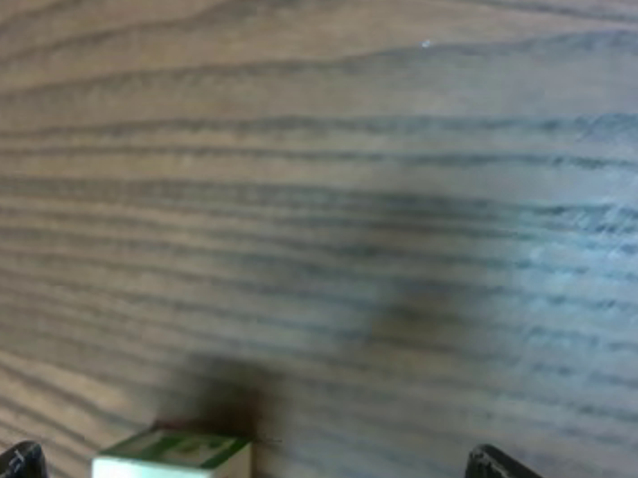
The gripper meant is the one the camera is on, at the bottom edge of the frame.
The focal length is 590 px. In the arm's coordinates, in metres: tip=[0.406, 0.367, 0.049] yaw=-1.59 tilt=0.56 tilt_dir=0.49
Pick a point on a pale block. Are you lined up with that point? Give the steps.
Pale block: pixel (171, 477)
Spot straight below the gripper: (315, 411)
Error right in the image: about -0.026 m
Error up in the image: about -0.010 m
Image right, in the arm's axes = (cos(yaw), sin(yaw)) = (cos(-1.59), sin(-1.59)) = (-0.019, -1.000)
Image up, in the arm's axes = (-sin(yaw), cos(yaw)) = (1.000, -0.019)
Move = error right * image right + error up * image up = -0.026 * (-0.019, -1.000) + (-0.010) * (1.000, -0.019) = (-0.010, 0.026) m
Goal = tip + move = (0.406, 0.367) + (-0.010, 0.026) = (0.396, 0.393) m
Length of the move = sqrt((-0.010)^2 + 0.026^2) = 0.028 m
Lined up (within 0.02 m)? 0.028 >= 0.02, so no
